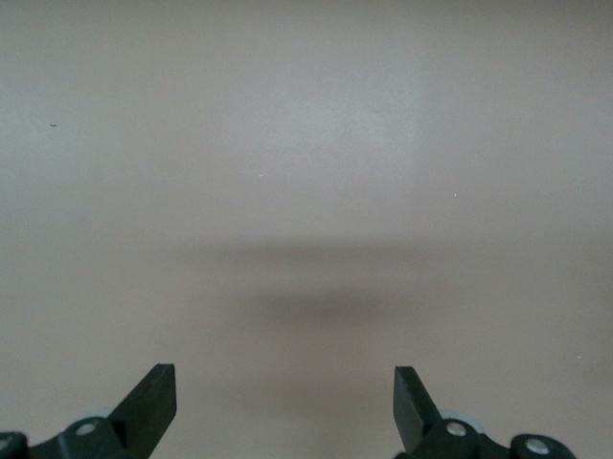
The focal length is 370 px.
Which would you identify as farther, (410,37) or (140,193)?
(140,193)

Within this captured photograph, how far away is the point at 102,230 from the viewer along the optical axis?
56.4 cm

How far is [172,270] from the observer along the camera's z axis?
1.861ft

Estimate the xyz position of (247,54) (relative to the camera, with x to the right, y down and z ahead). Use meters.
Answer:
(-0.086, -0.249, 0.511)

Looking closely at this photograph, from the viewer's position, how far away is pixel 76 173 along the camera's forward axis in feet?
1.812

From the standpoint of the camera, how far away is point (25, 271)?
22.93 inches

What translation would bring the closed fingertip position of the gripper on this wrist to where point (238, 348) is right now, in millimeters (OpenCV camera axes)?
(-100, 118, 416)

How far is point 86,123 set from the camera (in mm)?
540

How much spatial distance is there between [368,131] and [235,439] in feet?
1.738

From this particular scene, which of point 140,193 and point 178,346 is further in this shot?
point 178,346

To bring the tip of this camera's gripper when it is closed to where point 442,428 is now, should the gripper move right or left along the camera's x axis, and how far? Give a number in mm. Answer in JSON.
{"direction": "right", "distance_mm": 48}

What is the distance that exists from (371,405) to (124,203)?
49.3 cm

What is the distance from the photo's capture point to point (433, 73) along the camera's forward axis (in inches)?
19.72

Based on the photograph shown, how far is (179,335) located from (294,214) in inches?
10.46

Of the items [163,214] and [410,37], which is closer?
[410,37]

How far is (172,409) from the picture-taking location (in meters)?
0.150

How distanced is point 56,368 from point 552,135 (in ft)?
2.742

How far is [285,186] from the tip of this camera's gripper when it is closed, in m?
0.396

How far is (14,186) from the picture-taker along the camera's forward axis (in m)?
0.561

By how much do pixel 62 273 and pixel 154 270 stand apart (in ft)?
0.494

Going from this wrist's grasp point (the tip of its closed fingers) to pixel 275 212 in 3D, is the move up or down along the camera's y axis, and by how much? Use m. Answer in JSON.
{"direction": "up", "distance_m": 0.093}

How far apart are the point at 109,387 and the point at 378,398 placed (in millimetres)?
438

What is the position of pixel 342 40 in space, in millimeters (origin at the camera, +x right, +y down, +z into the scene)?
(45, -263, 501)

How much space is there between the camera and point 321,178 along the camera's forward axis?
532 mm

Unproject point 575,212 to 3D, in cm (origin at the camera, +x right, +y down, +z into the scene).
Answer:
(37.4, -2.9, 51.8)
